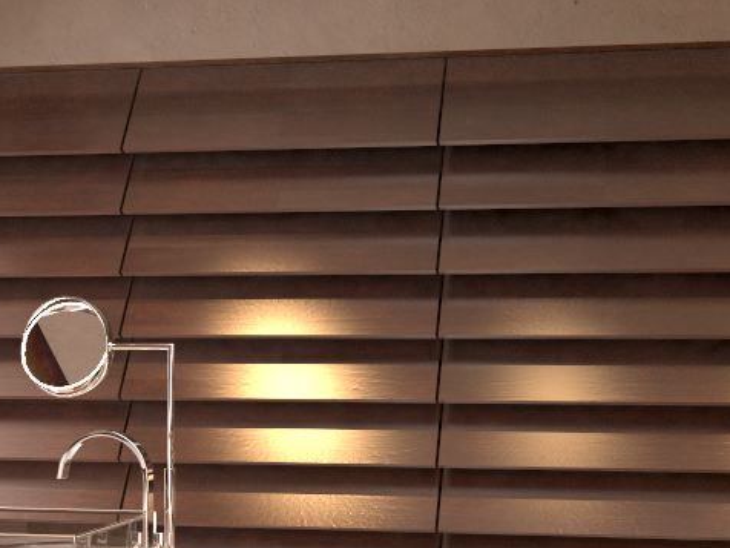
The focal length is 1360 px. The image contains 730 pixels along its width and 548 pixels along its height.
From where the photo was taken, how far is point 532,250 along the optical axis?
3.96 metres

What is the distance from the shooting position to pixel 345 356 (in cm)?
410

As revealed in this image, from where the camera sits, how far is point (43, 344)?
8.21ft

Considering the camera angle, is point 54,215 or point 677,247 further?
point 54,215

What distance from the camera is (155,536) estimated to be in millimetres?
2254

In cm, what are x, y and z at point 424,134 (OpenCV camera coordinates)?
(18, -41, 403)

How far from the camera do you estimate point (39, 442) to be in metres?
4.25

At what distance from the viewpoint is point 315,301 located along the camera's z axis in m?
4.12

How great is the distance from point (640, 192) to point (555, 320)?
438mm

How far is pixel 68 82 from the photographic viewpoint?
174 inches

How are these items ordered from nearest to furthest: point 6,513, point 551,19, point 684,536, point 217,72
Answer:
point 6,513, point 684,536, point 551,19, point 217,72

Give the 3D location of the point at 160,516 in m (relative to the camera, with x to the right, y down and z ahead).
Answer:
(-0.62, 0.74, 4.13)

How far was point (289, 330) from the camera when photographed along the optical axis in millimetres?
4076

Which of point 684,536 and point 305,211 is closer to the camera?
point 684,536

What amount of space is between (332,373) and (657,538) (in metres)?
1.06

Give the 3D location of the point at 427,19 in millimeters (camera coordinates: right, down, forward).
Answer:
(188, -765, 4113)

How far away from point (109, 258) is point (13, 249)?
1.09ft

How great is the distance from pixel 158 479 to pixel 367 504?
67cm

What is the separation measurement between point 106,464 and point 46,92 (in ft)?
3.93

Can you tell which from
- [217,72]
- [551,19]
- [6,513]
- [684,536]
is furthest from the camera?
[217,72]

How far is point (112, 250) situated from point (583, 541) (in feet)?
5.52

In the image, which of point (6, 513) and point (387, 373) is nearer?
point (6, 513)

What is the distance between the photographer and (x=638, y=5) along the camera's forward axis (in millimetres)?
3982
